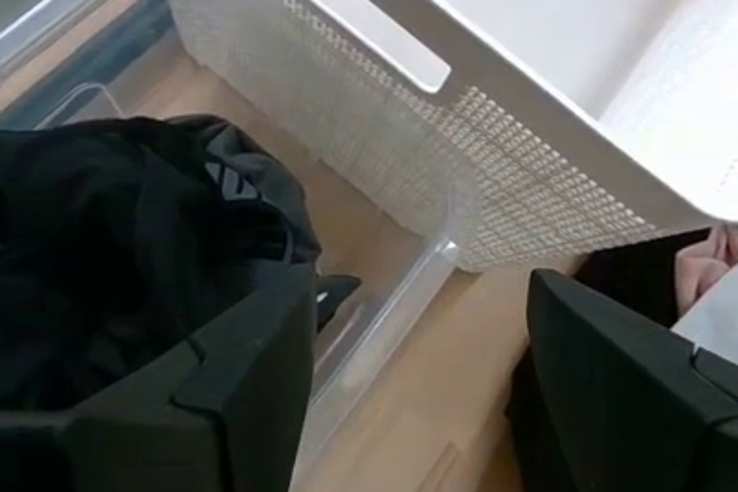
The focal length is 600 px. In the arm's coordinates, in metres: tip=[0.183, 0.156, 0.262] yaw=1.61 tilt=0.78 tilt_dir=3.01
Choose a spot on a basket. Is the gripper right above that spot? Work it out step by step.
Basket: at (553, 32)
Spot straight below the gripper: (347, 383)
Error right in the image ≈ 0.168 m
Error up in the image ≈ 0.276 m
Image right, in the arm's axes = (cos(yaw), sin(yaw)) = (cos(1.61), sin(1.61)) = (-0.039, 0.999)
Image up, in the arm's axes = (-sin(yaw), cos(yaw)) = (-0.999, -0.039)
Move = error right × image right + error up × image up = 0.168 × (-0.039, 0.999) + 0.276 × (-0.999, -0.039) = (-0.282, 0.157) m
Goal = tip + move = (0.183, 0.156) + (-0.282, 0.157) = (-0.099, 0.313) m
Length of the move = √((-0.282)² + 0.157²) = 0.323 m
Lined up (within 0.02 m)? 0.323 ≥ 0.02, so no
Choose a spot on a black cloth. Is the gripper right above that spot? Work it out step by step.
Black cloth: at (57, 270)
Spot straight below the gripper: (347, 383)
Error right in the image ≈ -0.100 m
Error up in the image ≈ 0.030 m
Image right, in the arm's axes = (cos(yaw), sin(yaw)) = (cos(1.61), sin(1.61)) = (-0.039, 0.999)
Image up, in the arm's axes = (-sin(yaw), cos(yaw)) = (-0.999, -0.039)
Move = error right × image right + error up × image up = -0.100 × (-0.039, 0.999) + 0.030 × (-0.999, -0.039) = (-0.026, -0.101) m
Goal = tip + move = (0.183, 0.156) + (-0.026, -0.101) = (0.157, 0.055) m
Length of the move = √((-0.026)² + (-0.101)²) = 0.104 m
Lined up (within 0.02 m)? 0.104 ≥ 0.02, so no
